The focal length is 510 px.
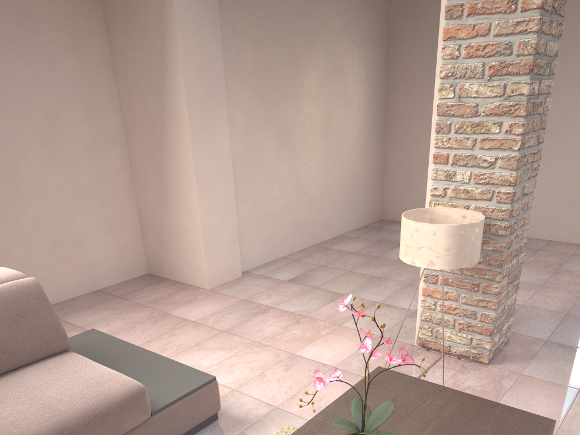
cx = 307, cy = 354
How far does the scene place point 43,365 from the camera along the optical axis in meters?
2.14

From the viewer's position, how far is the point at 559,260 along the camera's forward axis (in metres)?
4.54

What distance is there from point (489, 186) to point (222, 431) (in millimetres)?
1739

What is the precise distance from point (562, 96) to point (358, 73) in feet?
6.24

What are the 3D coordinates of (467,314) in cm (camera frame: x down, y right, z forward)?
(-22, 88, 281)

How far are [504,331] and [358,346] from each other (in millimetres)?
845

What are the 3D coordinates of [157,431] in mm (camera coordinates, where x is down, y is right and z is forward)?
(316, -620, 2119)

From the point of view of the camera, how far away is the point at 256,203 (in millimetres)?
4386

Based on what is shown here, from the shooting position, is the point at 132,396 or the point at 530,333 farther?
the point at 530,333

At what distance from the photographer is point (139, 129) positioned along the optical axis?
12.7 ft

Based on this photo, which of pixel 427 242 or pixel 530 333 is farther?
pixel 530 333

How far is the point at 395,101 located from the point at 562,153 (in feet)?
5.99

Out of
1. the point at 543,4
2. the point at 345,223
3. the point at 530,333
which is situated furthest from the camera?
the point at 345,223

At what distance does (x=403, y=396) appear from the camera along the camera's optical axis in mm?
1933

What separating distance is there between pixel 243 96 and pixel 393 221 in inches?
102

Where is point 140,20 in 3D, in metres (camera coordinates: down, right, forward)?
(-2.25, -1.12, 3.45)

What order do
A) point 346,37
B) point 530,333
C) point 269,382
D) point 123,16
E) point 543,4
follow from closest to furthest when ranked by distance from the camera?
point 543,4, point 269,382, point 530,333, point 123,16, point 346,37

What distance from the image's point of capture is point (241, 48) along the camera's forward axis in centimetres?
384

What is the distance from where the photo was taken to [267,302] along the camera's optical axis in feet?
12.5

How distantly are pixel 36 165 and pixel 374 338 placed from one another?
8.54ft

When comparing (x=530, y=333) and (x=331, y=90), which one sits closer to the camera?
(x=530, y=333)

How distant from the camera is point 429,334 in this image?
9.85 ft

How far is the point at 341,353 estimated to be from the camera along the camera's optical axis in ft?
9.94
